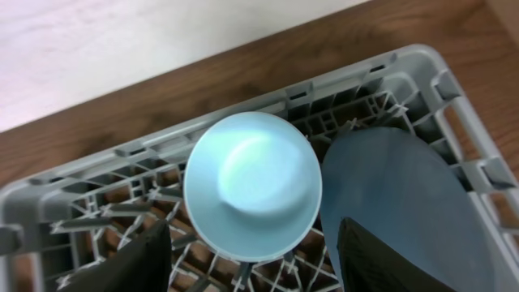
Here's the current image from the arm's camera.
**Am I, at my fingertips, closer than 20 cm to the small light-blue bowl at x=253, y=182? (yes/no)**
Yes

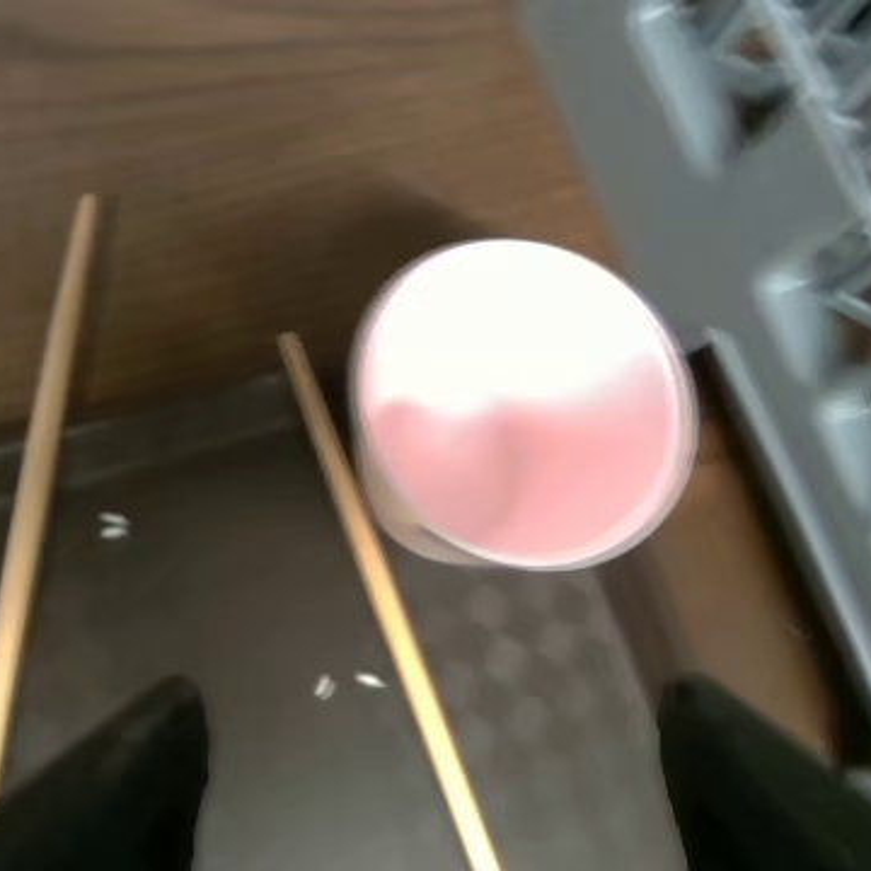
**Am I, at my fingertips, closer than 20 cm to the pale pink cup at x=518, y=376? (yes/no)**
Yes

